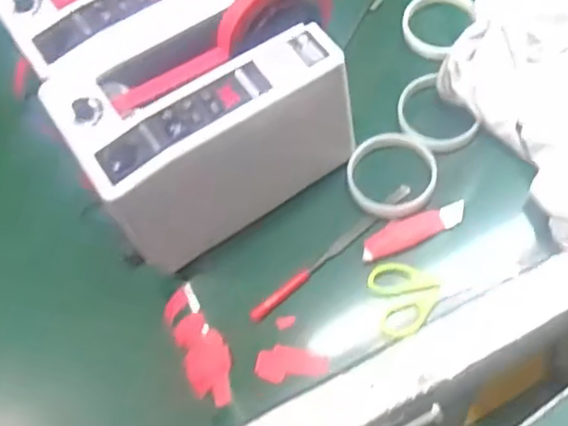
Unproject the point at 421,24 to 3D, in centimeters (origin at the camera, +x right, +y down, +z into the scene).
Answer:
(15.0, -20.6, 69.1)

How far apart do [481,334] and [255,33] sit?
0.312m

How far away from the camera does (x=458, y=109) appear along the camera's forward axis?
639mm

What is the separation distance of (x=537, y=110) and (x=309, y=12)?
0.768 feet

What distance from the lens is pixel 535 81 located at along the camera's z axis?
24.01 inches

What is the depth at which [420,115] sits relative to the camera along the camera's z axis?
0.642 m

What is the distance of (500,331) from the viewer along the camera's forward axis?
53.7 centimetres

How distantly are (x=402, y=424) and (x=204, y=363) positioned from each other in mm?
172

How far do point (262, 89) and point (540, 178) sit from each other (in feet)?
0.857

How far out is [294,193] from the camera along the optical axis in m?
0.616

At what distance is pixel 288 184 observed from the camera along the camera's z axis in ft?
2.003

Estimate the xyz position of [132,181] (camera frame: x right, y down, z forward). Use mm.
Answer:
(-106, -24, 496)

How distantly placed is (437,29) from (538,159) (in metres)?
0.204

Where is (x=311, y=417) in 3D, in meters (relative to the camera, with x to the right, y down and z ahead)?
(0.025, 0.162, 0.538)

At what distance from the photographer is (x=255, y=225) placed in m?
0.612

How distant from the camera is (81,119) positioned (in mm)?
522

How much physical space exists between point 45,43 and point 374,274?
1.104 feet

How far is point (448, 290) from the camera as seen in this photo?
562mm
